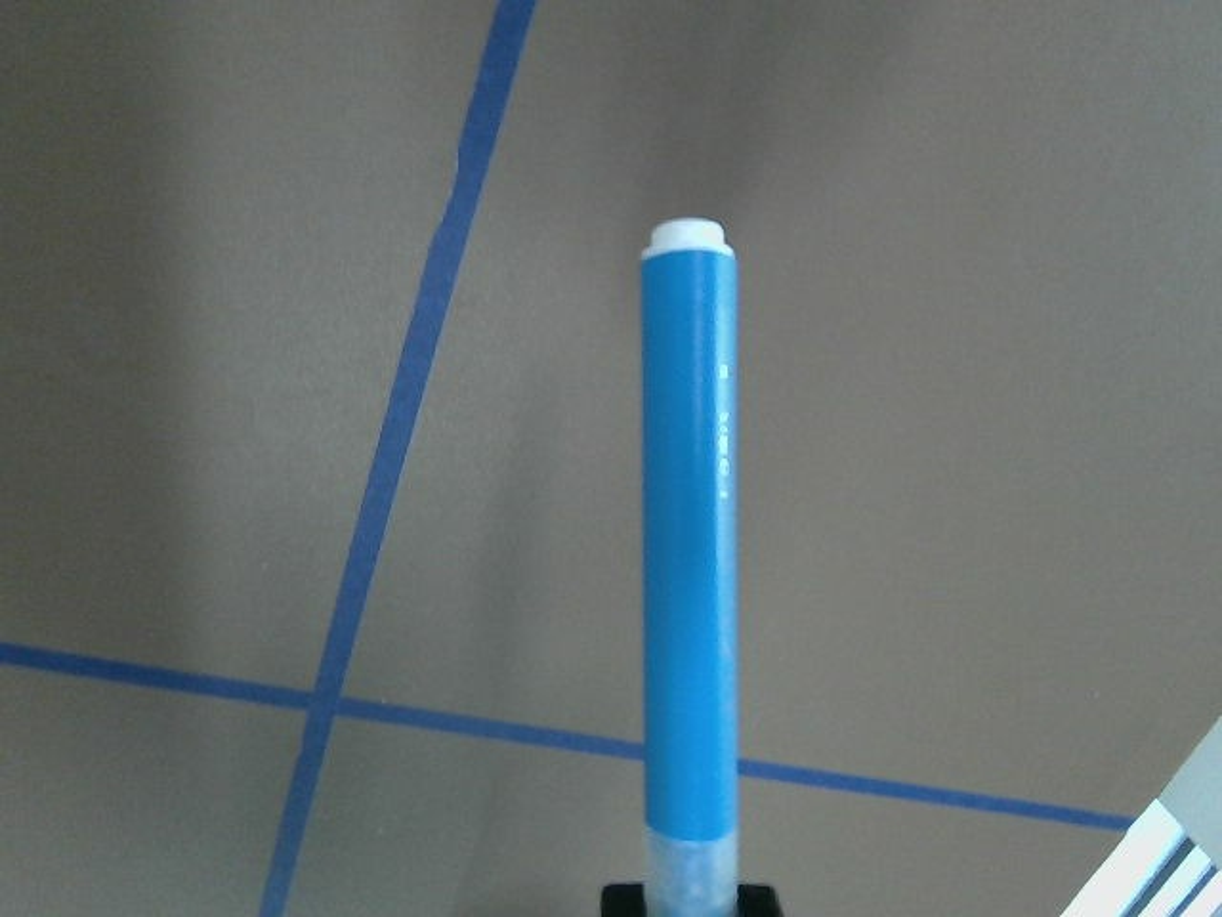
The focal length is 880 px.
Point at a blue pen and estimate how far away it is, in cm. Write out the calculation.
Position in the image: (690, 272)
Edges: (644, 567), (736, 567)
Size in the image = 736 - 644 = 92 px
Real size ≈ 1.4 cm
Distance from the camera = focal length · real size / size in the image = 880 · 1.4 / 92 = 13.4 cm
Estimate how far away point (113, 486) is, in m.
0.290
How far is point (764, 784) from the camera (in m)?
0.393
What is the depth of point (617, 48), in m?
0.253
